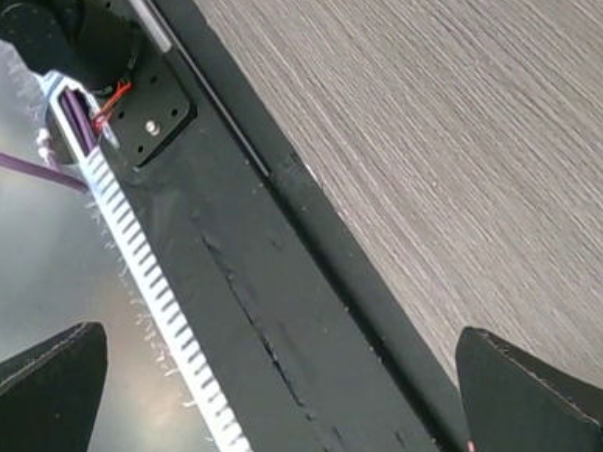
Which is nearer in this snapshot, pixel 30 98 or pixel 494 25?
pixel 494 25

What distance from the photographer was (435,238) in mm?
352

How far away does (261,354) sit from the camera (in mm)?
390

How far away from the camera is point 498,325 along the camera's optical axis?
32.5cm

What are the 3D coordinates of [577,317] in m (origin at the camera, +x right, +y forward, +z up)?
(0.139, 0.306, -0.046)

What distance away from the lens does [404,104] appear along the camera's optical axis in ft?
1.24

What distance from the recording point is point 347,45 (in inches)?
16.09

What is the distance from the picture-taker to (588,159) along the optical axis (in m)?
0.32

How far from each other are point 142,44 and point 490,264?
325 millimetres

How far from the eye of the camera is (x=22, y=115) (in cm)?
57.1

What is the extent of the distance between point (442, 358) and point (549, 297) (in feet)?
0.21

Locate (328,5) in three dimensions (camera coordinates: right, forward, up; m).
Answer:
(0.018, 0.423, 0.149)

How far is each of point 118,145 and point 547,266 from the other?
335 millimetres

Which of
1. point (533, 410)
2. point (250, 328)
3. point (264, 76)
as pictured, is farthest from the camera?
point (264, 76)

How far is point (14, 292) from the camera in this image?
528 millimetres

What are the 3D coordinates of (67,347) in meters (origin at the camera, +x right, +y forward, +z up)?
(-0.048, 0.122, -0.025)

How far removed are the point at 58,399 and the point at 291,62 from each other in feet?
1.14

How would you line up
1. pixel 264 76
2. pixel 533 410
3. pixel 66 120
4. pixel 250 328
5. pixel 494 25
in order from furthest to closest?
pixel 66 120 > pixel 264 76 > pixel 250 328 > pixel 494 25 > pixel 533 410

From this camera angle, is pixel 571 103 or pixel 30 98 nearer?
pixel 571 103

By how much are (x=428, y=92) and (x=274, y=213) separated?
124mm

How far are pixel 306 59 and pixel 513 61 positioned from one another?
0.454 ft

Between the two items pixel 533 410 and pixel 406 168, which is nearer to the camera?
pixel 533 410

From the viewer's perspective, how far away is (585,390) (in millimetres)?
99
